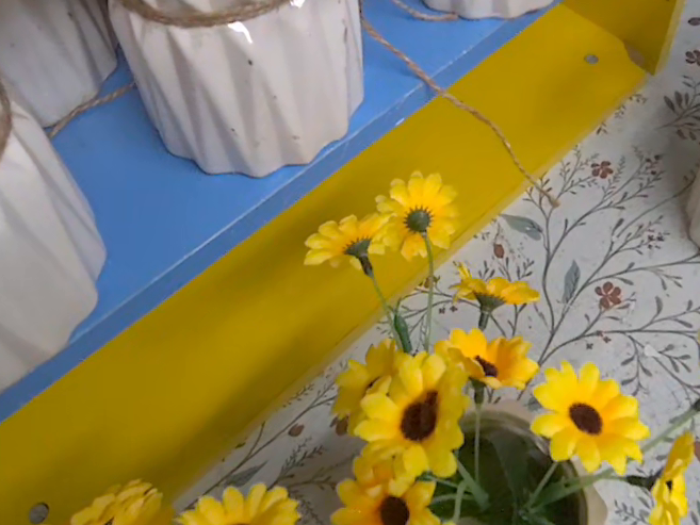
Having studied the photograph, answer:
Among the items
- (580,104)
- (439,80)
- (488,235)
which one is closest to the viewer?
(439,80)

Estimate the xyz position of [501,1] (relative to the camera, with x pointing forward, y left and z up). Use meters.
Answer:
(0.313, -0.069, 0.109)

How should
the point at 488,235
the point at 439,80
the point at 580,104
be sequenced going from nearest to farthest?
the point at 439,80 → the point at 488,235 → the point at 580,104

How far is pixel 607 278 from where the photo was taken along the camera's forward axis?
410 mm

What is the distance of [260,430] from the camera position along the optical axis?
1.259 feet

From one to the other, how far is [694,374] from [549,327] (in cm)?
8.0

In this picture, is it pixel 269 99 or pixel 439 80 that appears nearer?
pixel 269 99

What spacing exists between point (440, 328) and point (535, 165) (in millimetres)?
122

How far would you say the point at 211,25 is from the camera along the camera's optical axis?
0.234 m

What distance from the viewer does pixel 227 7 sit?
0.754 ft

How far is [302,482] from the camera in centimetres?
36.6

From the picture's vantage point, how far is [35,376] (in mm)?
249

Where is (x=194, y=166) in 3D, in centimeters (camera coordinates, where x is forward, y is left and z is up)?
(29.1, 6.0, 3.6)

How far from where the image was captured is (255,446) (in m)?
0.379

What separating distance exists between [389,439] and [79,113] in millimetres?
192

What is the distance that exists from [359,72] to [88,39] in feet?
0.370

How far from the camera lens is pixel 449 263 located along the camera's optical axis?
0.428 metres

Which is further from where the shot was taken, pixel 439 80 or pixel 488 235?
pixel 488 235

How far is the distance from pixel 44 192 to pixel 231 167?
0.246ft

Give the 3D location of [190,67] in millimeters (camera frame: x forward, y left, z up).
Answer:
(246, 52, 61)

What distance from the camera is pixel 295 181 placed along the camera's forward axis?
0.287 meters

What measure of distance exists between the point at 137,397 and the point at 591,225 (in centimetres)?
27.7
